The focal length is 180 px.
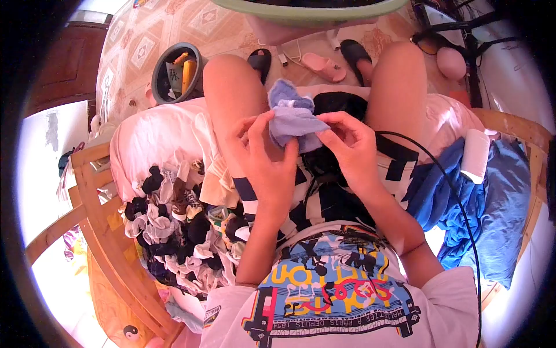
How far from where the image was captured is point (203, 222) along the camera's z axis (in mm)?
502

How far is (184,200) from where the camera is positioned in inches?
18.30

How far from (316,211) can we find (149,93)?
3.821ft

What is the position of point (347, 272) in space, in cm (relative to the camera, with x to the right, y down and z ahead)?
(9.6, 15.2, 25.5)

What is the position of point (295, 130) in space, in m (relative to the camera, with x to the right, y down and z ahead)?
(0.008, -0.065, 0.227)

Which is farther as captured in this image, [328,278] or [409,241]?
[409,241]

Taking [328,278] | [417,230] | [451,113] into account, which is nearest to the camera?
[328,278]

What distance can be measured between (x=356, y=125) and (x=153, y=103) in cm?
116.4

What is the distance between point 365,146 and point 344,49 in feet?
2.440

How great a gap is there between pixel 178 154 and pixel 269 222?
0.420 meters

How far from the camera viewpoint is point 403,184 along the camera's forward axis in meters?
0.328

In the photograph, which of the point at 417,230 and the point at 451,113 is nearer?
the point at 417,230

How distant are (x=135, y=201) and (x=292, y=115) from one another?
75.3 cm

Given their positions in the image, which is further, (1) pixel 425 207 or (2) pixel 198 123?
(2) pixel 198 123

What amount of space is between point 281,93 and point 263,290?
0.300 m

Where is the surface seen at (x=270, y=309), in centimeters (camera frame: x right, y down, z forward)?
(-2.7, 18.8, 21.0)

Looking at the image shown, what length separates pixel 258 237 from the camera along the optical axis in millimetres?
305

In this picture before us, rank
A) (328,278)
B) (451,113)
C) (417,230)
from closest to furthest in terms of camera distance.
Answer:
(328,278), (417,230), (451,113)

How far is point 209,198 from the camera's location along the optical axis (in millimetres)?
481

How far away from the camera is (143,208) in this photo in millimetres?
533

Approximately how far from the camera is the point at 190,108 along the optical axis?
479 millimetres

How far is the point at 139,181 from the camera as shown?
21.22 inches

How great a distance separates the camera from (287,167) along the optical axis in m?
0.247
